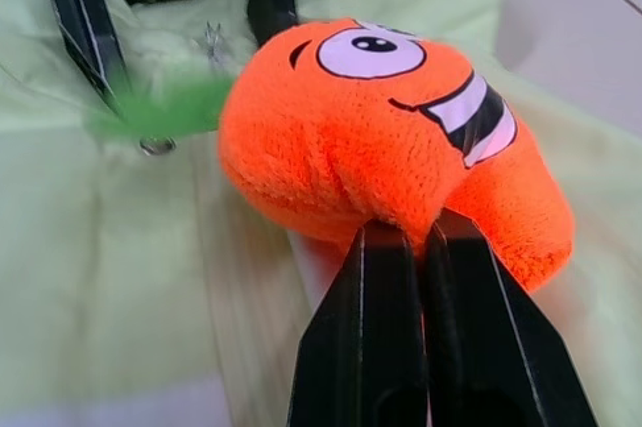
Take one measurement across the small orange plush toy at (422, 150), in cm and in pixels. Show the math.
True size ≈ 7.1 cm
Edge pixels: (225, 108), (551, 178)
Size in pixels = √((551 − 225)² + (178 − 108)²) = 333 px
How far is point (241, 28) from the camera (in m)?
0.22
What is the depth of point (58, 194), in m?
0.14
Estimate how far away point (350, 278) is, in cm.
7.2
